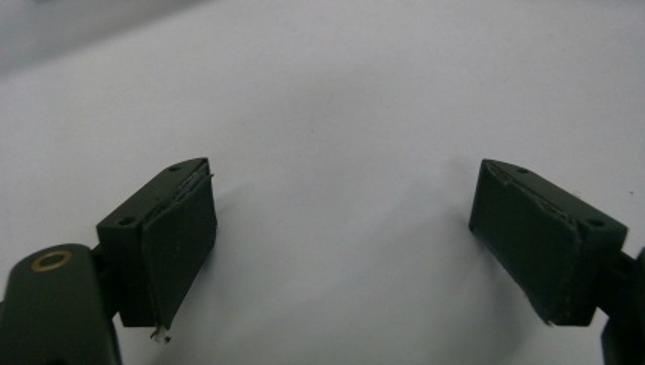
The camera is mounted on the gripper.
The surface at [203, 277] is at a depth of 9.9 cm.
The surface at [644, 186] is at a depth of 11.6 cm.
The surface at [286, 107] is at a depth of 12.6 cm.
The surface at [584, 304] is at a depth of 6.8 cm.
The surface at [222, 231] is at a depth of 10.5 cm.
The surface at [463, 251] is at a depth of 10.4 cm.
